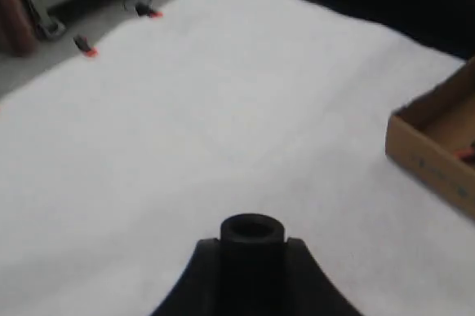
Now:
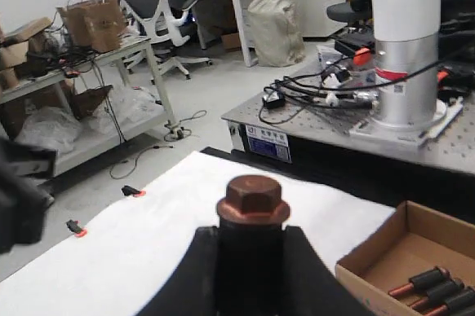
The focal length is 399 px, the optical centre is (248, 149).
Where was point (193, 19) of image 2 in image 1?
out of view
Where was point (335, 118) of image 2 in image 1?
out of view
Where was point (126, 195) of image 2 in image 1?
[140, 14]
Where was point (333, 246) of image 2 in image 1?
[382, 97]
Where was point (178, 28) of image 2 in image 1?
out of view
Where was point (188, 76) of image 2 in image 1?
out of view
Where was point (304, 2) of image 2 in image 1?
out of view
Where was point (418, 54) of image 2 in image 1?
out of view
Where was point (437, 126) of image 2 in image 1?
out of view
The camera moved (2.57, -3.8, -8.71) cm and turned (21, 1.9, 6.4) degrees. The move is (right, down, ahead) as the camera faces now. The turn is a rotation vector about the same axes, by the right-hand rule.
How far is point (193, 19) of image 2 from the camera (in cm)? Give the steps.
Match in image 1: out of view, so can't triangulate
Depth ≈ 391.9 cm
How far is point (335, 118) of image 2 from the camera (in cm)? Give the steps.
Match in image 1: out of view, so can't triangulate
Depth ≈ 76.1 cm
